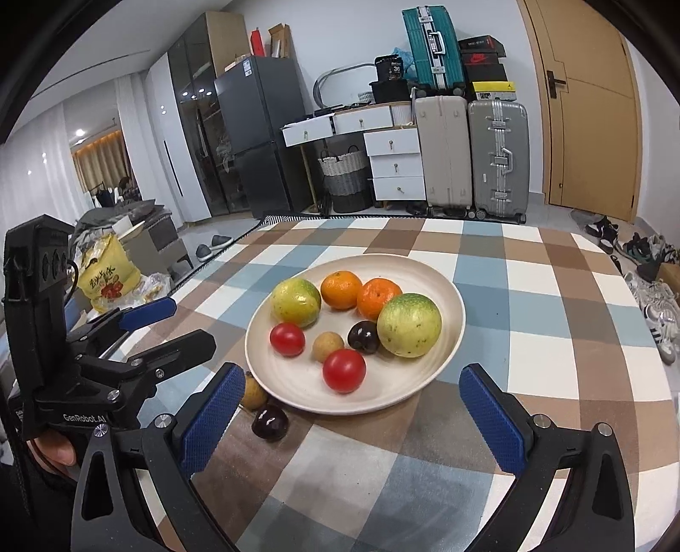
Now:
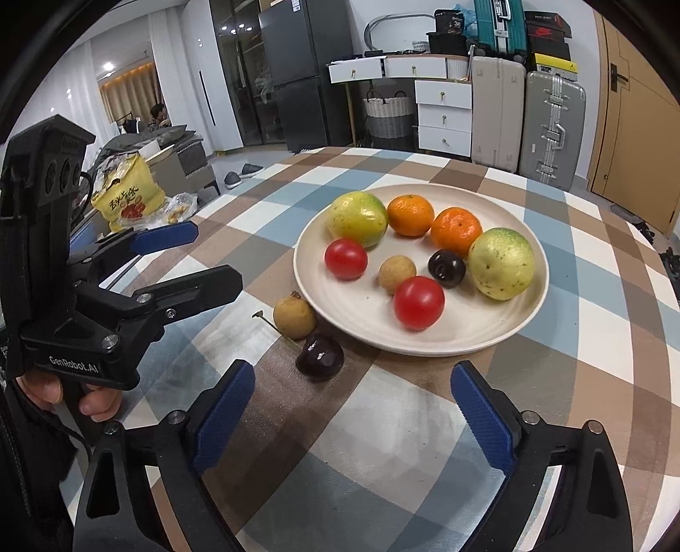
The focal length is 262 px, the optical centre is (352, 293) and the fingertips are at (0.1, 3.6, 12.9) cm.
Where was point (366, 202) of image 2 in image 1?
[297, 289]
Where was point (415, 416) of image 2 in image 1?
[349, 462]
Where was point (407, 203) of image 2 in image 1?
[335, 281]
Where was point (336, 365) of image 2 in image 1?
[282, 428]
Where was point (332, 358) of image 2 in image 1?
[278, 423]
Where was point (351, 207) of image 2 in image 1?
[286, 296]
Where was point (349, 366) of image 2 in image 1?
[295, 427]
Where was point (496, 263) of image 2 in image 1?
[392, 334]
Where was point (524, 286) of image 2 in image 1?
[430, 341]
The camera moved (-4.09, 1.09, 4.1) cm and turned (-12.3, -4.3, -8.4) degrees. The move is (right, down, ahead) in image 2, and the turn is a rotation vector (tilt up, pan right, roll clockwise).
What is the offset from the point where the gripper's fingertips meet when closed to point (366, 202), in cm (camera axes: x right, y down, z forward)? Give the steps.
Match in image 1: (297, 289)
Lens distortion: small
Without the rotation = (297, 289) rotated by (12.3, 4.3, 8.4) degrees = (321, 225)
Disparity in x = 321 - 366 = -45 px
Pixels from centre = 321 - 352 = -31 px
Depth = (focal length * move right - pixels from centre * move ahead) / disparity = (262 * (-4.09) - (-31) * 4.1) / (-45) = (-1071.58 - (-127.1)) / (-45) = -944.48 / (-45) = 21.0 cm
Right of the camera: about 1.2 cm
Down from the camera: about -7.7 cm
From the fingertips = (right, down, depth) - fingertips = (1.2, -7.7, 21.0) - (0.1, 3.6, 12.9) = (1.1, -11.3, 8.1) cm
Between the fingers? no
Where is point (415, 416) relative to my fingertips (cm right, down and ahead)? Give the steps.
Match in image 1: (349, 462)
Lens distortion: too large to triangulate
Depth by eye: about 13.7 cm
Right of the camera: about 3.7 cm
Down from the camera: about 7.2 cm
From the fingertips = (right, down, depth) - fingertips = (3.7, 7.2, 13.7) - (0.1, 3.6, 12.9) = (3.6, 3.6, 0.8) cm
Between the fingers? no
